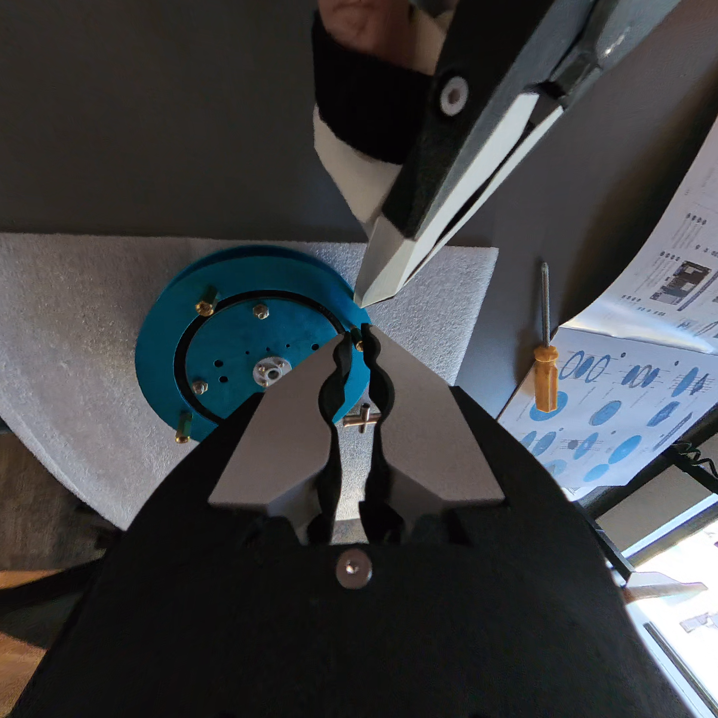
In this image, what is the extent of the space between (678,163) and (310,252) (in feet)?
0.779

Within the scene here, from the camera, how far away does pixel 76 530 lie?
121.9 cm

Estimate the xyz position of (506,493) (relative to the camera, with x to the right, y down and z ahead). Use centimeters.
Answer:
(3.2, 2.9, 6.6)

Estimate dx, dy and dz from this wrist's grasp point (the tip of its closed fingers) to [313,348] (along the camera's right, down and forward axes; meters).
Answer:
(-0.023, 0.008, 0.013)

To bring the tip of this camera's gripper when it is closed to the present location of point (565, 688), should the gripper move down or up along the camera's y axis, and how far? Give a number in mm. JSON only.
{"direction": "down", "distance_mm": 55}

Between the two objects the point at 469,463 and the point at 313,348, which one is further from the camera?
the point at 313,348

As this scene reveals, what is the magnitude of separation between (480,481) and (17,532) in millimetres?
1825

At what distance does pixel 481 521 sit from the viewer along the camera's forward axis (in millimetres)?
61

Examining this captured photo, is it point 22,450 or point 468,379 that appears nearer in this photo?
point 468,379

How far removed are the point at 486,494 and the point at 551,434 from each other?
1.060ft

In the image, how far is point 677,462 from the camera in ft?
3.630

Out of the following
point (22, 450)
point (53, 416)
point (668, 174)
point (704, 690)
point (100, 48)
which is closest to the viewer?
point (100, 48)

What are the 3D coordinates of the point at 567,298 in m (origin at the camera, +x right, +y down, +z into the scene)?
(0.158, -0.046, 0.229)

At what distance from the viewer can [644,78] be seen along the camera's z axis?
6.17 inches

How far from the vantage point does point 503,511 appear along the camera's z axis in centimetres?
6.3

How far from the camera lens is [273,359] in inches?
6.18

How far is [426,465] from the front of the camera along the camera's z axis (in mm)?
72

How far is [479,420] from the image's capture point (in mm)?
85

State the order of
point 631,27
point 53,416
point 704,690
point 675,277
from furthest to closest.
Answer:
point 704,690
point 675,277
point 53,416
point 631,27

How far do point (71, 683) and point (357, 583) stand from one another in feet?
0.136

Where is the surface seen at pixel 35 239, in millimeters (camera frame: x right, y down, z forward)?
(-136, -50, 127)

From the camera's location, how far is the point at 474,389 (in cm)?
26.1

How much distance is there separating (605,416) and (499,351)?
7.59 inches

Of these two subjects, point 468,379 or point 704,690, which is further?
point 704,690

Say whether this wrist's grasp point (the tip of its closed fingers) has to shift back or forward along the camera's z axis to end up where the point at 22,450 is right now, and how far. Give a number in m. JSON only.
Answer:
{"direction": "forward", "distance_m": 0.815}

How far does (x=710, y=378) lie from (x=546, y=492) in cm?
43.6

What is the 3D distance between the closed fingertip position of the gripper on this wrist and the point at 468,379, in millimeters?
139
